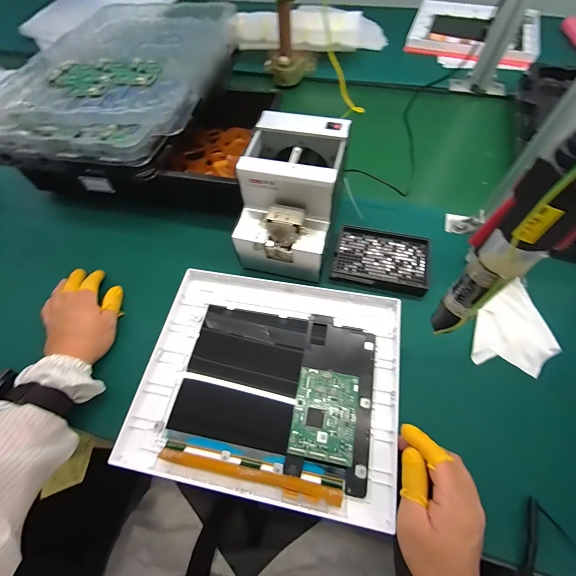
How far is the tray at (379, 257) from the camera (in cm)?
44.7
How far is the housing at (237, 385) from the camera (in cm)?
37.0
